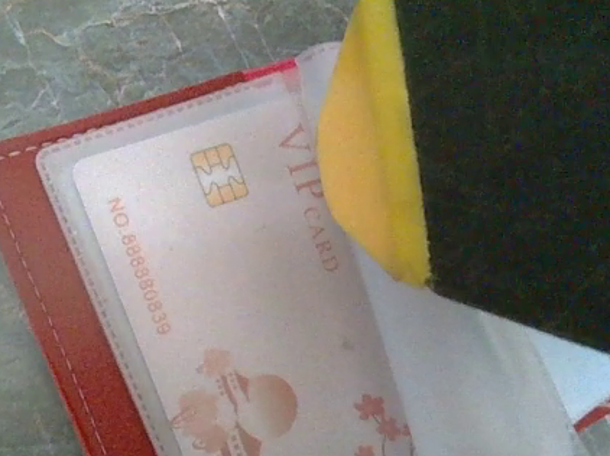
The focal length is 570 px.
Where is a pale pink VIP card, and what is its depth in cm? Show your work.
Position in the image: (229, 260)
Endpoints: (153, 384), (371, 316)
Apparent size = sqrt((371 - 153)^2 + (384 - 316)^2) = 228 px
Physical size: about 4.7 cm
Distance from the camera = focal length * physical size / apparent size = 570 * 4.7 / 228 = 11.8 cm
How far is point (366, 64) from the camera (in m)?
0.064
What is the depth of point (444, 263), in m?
0.063
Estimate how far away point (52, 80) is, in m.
0.114
